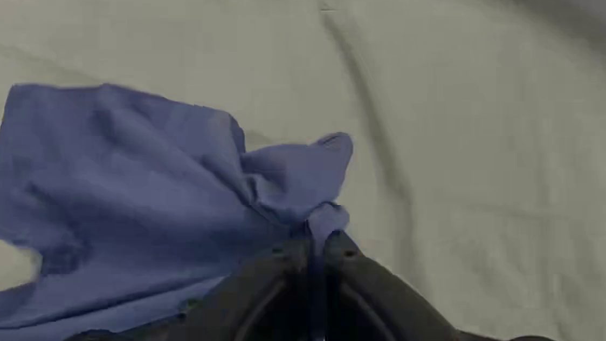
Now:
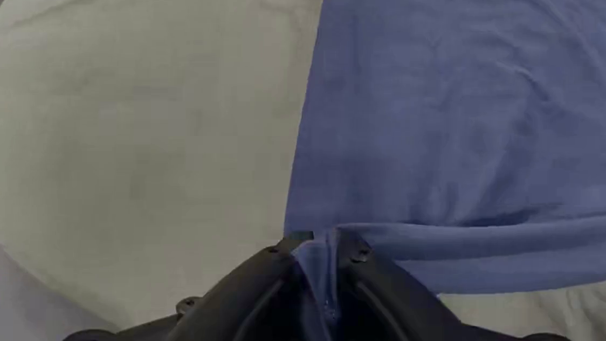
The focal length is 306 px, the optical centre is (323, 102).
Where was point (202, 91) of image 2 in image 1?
hidden
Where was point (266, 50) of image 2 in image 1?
hidden
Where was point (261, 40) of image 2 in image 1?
hidden
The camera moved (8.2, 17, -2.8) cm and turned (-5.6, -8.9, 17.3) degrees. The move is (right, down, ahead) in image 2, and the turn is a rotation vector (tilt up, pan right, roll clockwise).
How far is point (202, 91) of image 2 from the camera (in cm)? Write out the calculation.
Same point in image 1: hidden, so can't triangulate
Estimated depth ≈ 23.5 cm
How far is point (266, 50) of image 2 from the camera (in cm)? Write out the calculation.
Same point in image 1: hidden, so can't triangulate
Estimated depth ≈ 24.7 cm
